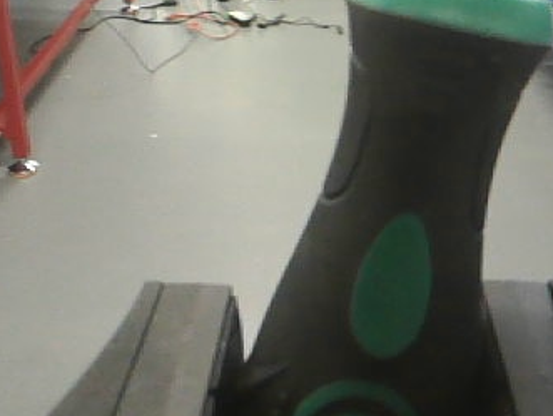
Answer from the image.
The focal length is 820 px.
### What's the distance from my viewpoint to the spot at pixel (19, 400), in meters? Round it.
1.69 m

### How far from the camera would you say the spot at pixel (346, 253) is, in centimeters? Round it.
9 cm

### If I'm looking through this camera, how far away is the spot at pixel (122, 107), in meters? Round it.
2.74 m

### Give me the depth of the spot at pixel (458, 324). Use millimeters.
96 mm

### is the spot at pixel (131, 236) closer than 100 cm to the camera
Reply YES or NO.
NO

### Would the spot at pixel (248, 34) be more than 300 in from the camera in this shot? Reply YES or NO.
NO

